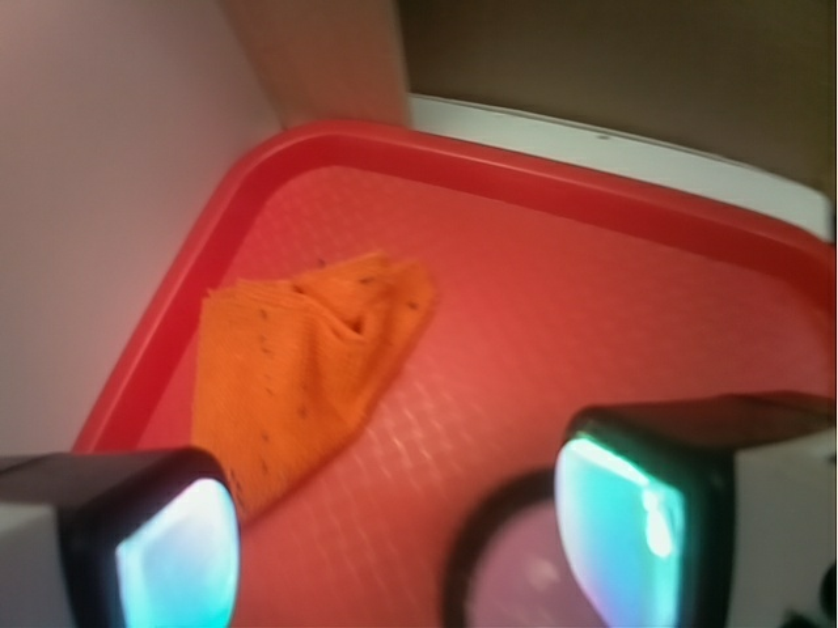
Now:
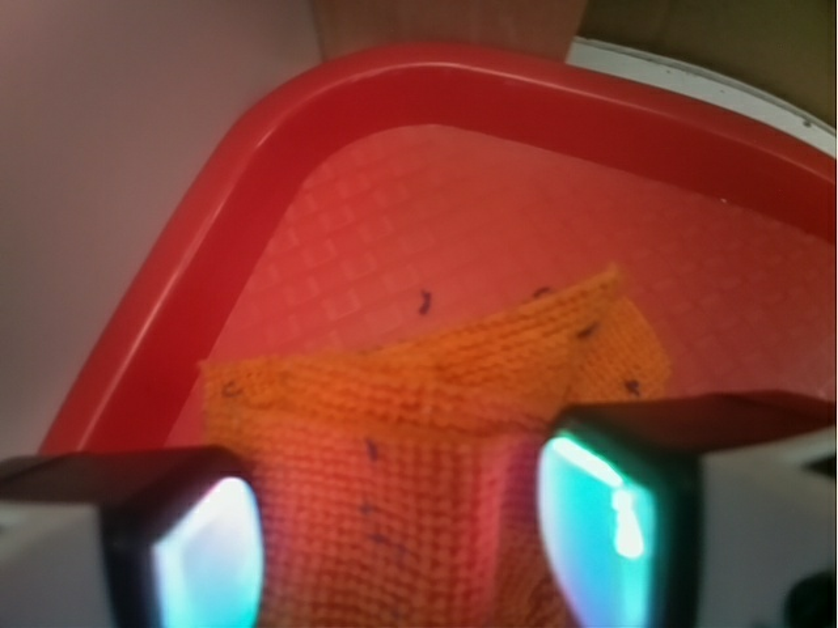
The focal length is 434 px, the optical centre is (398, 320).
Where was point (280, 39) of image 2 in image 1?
[249, 124]
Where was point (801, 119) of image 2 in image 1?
[599, 134]
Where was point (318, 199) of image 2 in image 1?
[272, 212]
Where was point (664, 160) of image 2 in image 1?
[463, 180]
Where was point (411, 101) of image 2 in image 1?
[323, 154]
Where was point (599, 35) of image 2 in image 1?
[453, 96]
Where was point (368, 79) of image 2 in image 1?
[297, 144]
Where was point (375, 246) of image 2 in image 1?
[300, 237]
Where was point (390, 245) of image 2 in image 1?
[308, 236]
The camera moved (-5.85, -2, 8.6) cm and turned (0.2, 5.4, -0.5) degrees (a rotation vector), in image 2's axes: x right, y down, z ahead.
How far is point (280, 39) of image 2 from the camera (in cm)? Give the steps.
Match in image 1: (249, 124)
Lens distortion: too large to triangulate
Depth by eye: about 11.1 cm
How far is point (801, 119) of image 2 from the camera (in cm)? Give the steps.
Match in image 1: (599, 134)
Lens distortion: too large to triangulate
Depth by eye: about 12.8 cm
